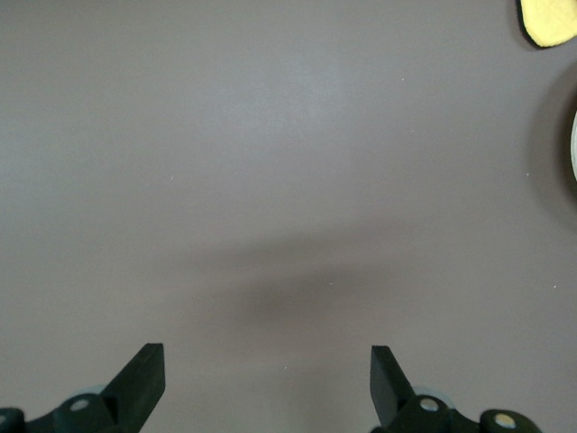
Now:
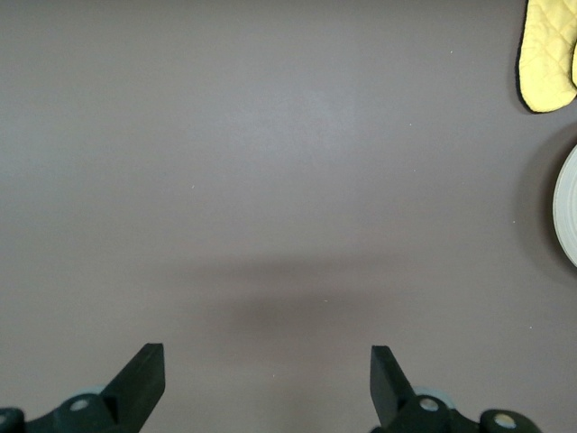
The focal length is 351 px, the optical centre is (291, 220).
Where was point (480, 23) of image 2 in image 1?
out of view
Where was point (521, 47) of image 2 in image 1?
out of view
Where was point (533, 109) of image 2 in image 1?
[540, 44]
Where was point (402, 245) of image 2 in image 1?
[407, 214]
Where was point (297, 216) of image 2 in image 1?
[289, 196]
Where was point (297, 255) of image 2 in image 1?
[294, 238]
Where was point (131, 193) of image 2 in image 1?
[107, 192]
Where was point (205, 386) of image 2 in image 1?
[215, 385]
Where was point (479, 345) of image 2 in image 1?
[500, 310]
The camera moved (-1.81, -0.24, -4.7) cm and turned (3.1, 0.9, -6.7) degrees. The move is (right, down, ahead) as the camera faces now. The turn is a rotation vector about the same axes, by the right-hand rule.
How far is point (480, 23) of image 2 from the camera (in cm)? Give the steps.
In image 1: out of view, so can't triangulate
Estimated depth ≈ 54.5 cm
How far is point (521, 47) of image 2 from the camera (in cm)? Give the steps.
In image 1: out of view, so can't triangulate
Estimated depth ≈ 54.6 cm
